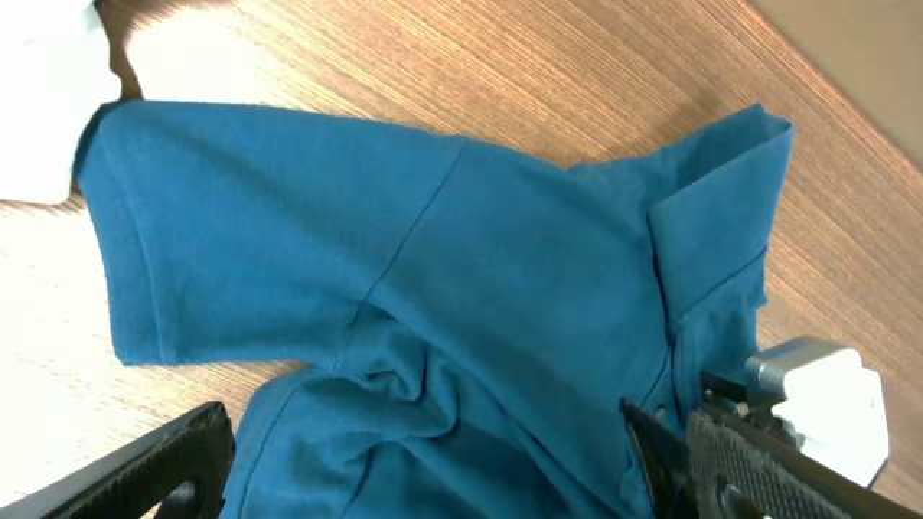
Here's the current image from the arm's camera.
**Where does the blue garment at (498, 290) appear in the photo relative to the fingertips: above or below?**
above

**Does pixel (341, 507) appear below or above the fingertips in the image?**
below

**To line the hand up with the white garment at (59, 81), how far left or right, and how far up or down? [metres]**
0.196 m left / 0.051 m up

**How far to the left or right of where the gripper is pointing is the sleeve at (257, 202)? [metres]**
0.106 m left

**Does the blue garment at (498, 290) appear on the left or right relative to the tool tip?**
right

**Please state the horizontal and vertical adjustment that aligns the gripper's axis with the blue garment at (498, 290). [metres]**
0.022 m right / 0.069 m down

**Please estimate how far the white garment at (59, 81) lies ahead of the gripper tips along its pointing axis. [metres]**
0.170 m

